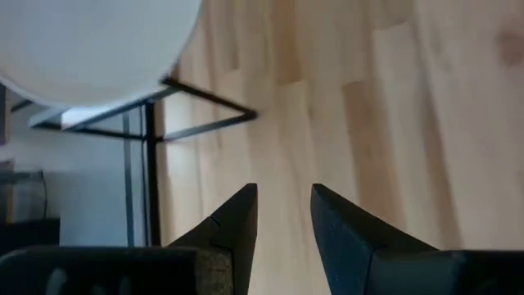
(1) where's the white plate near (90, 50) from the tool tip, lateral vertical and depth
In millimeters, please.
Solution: 138mm left; 58mm up; 110mm forward.
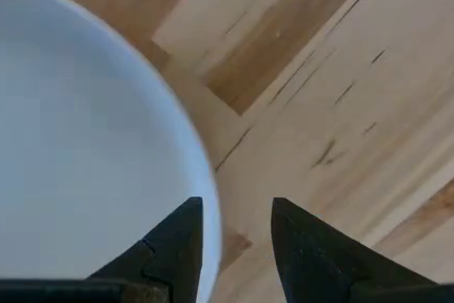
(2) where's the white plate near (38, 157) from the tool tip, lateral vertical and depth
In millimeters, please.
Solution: 79mm left; 8mm up; 30mm forward.
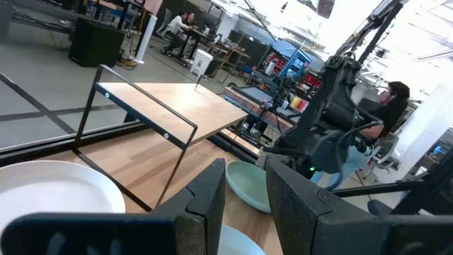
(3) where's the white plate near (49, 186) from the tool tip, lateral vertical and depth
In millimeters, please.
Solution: 285mm left; 147mm down; 201mm forward.
